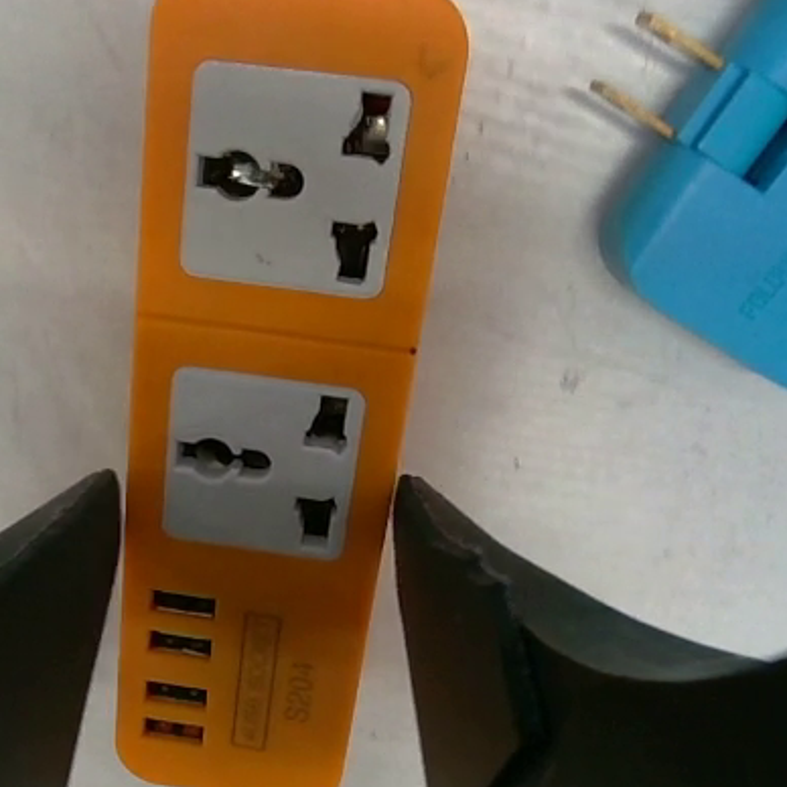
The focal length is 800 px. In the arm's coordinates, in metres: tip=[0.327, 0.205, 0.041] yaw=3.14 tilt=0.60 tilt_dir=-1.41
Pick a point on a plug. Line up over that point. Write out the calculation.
Plug: at (771, 224)
Where the gripper would land: (255, 495)
Error right in the picture: about 0.088 m
Error up in the picture: about 0.051 m
Picture right, in the arm's axes = (cos(yaw), sin(yaw)) = (cos(3.14), sin(3.14)) = (-1.000, 0.002)
Picture up, in the arm's axes = (-sin(yaw), cos(yaw)) = (-0.002, -1.000)
Move = error right * picture right + error up * picture up = 0.088 * (-1.000, 0.002) + 0.051 * (-0.002, -1.000) = (-0.088, -0.051) m
New position = tip + move = (0.327, 0.205) + (-0.088, -0.051) = (0.239, 0.154) m
Length of the move = sqrt((-0.088)^2 + (-0.051)^2) = 0.102 m
Lined up already (within 0.02 m)? 0.102 >= 0.02, so no
